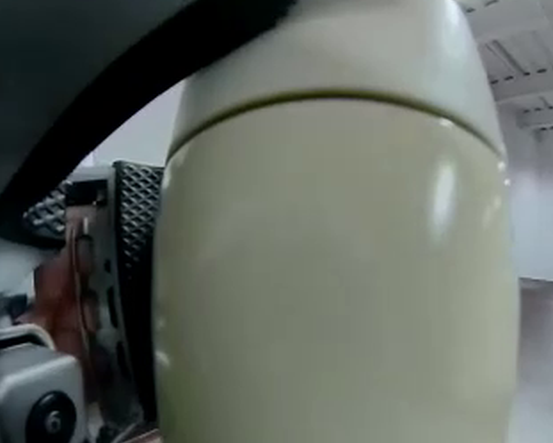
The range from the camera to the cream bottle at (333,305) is 0.052 m.
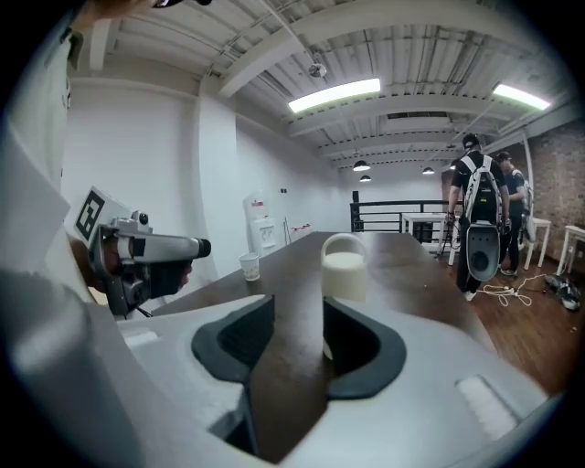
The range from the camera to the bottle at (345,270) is 0.150 m.
